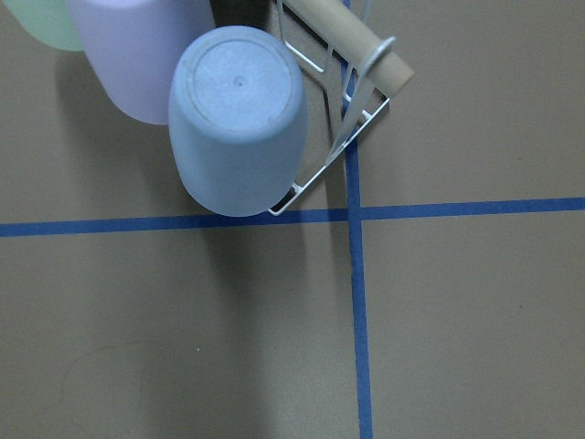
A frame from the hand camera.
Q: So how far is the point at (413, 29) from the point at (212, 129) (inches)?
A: 9.7 in
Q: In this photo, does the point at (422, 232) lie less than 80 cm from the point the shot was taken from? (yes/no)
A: yes
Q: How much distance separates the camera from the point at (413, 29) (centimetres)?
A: 34.4 cm
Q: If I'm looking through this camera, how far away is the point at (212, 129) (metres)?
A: 0.171 m
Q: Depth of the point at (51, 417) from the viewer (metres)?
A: 0.320 m
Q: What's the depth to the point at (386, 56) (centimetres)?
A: 16.2 cm
